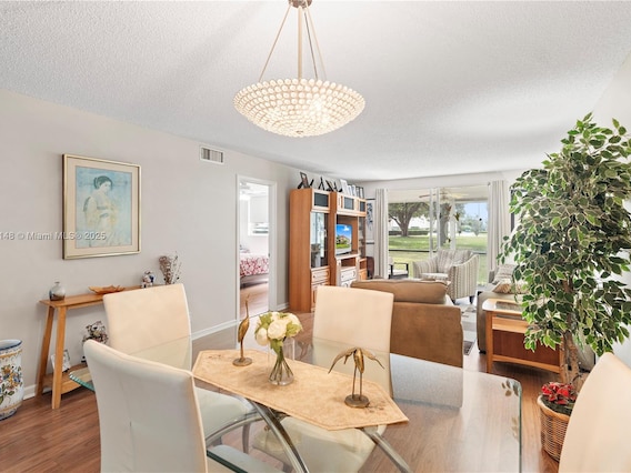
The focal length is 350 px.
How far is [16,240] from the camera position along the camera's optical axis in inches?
105

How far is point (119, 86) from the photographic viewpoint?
2502 millimetres

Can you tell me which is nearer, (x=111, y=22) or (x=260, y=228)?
(x=111, y=22)

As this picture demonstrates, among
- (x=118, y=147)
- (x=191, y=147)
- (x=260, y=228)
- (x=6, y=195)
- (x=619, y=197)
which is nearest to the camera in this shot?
(x=619, y=197)

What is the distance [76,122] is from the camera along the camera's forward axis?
301cm

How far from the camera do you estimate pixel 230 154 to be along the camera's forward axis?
4.56 m

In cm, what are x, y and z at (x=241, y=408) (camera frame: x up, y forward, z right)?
(-81, 163, -35)

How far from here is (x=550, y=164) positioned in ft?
6.13

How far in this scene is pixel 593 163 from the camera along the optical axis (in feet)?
5.86

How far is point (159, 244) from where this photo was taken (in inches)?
146

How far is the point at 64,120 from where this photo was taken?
2939mm

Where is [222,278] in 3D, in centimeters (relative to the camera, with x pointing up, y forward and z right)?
(-54, 448, -120)

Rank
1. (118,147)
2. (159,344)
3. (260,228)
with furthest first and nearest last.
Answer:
(260,228) → (118,147) → (159,344)

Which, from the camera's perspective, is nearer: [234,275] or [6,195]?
[6,195]

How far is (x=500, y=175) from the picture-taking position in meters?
6.26

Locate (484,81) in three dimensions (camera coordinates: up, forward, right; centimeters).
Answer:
(110, 244, 120)

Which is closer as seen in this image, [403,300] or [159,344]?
[159,344]

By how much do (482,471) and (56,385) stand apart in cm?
293

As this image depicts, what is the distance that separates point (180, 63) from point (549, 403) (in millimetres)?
3023

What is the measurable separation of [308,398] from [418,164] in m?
4.84

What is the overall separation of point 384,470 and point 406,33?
7.46 feet

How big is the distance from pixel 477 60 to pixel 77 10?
219cm

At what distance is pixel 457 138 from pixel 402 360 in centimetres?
287
